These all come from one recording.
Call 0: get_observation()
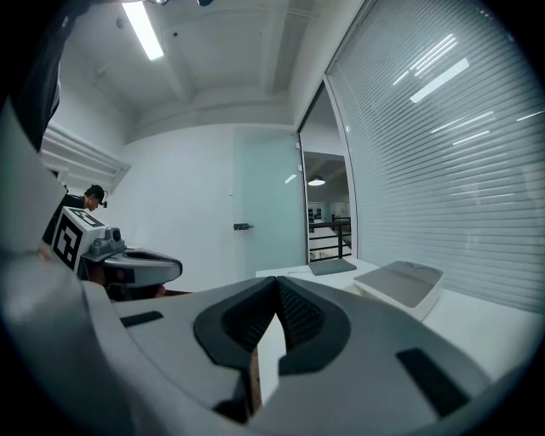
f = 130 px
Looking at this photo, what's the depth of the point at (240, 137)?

1.52 m

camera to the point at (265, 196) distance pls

1.54 m

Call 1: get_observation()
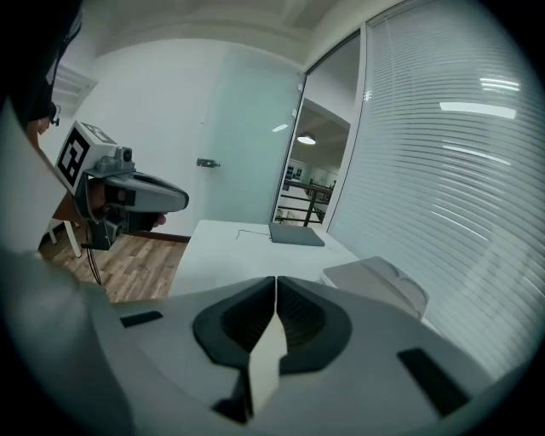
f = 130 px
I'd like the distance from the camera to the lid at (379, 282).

0.22 m

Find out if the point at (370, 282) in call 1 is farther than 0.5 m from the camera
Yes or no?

No

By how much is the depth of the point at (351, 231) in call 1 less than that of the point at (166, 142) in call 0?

0.87 m

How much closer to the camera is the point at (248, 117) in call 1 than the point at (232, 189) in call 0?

0.43 m

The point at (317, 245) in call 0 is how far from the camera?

2.11 m

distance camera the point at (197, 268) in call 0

1.42 m

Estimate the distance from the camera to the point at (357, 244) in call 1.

0.49 m

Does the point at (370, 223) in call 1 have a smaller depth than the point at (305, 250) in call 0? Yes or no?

Yes

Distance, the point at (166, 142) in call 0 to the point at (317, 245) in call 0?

2.89 m

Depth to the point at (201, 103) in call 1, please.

0.89 m

